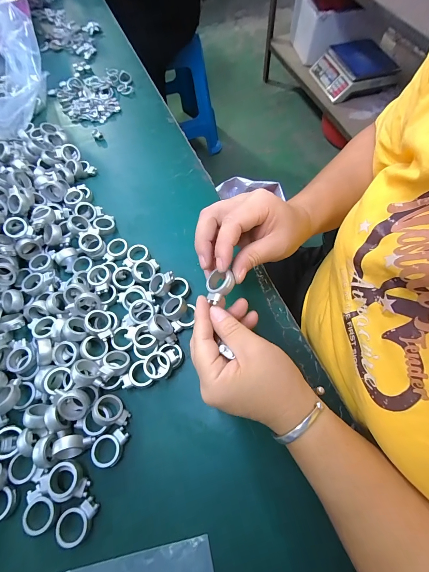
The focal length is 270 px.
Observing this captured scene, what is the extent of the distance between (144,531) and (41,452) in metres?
0.11

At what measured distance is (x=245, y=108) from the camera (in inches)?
59.74

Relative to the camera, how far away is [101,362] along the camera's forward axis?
0.888ft

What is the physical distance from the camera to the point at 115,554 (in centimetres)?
21.2

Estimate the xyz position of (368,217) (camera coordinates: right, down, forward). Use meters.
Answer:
(0.127, -0.056, 0.223)

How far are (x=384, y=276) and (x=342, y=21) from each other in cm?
155.1

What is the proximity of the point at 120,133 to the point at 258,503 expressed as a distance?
51.7 centimetres

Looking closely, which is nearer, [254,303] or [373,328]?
[373,328]

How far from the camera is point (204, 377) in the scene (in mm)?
202

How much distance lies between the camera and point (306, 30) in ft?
4.04

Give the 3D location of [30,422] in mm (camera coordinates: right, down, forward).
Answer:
(-165, 122, 238)

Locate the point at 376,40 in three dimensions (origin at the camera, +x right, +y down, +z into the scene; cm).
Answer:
(73.8, -111.4, 123.8)

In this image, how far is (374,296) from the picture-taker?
207mm

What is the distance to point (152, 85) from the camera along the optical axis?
1.579ft

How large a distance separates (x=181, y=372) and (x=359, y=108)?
1436mm

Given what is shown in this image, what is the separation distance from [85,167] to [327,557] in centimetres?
51.5

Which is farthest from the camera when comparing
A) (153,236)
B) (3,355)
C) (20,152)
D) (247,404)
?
(20,152)

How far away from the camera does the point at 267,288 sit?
309 millimetres

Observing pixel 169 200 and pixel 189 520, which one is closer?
pixel 189 520

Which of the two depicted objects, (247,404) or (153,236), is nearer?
(247,404)

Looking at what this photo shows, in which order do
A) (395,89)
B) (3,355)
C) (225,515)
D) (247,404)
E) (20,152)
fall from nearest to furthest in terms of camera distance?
(247,404)
(225,515)
(3,355)
(20,152)
(395,89)

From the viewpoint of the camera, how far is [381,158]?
269mm

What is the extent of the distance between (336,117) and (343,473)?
1.40 m
